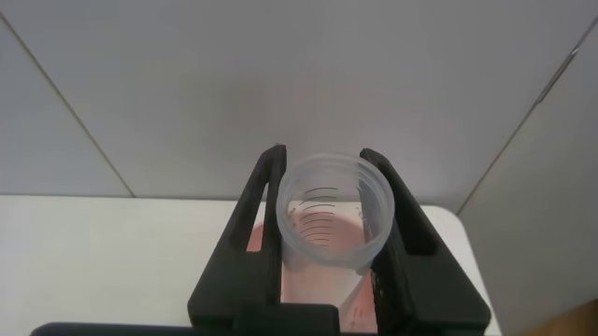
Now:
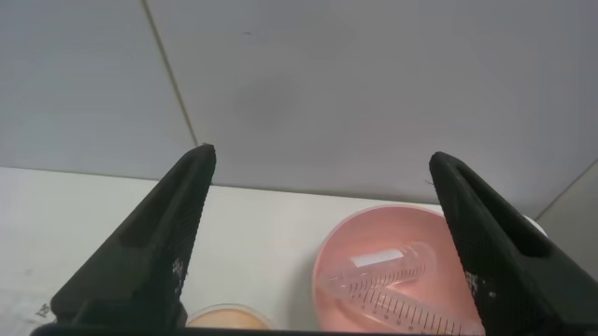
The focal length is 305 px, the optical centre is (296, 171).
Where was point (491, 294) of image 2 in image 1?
on the gripper
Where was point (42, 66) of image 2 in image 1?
out of view
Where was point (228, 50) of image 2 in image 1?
[116, 61]
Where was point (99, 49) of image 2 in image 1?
out of view
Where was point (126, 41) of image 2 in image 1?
[0, 53]
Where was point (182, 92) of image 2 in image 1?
[80, 106]
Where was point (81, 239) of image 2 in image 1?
out of view
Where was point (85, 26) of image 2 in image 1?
out of view
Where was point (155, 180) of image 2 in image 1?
[78, 195]
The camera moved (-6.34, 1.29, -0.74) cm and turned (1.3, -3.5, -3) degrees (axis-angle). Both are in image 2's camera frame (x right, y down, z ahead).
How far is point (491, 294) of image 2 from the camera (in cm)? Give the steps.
In image 1: it moves with the camera, so can't triangulate
Depth ≈ 8.4 cm
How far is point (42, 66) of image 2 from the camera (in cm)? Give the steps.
In image 1: out of view, so can't triangulate
Depth ≈ 27.9 cm
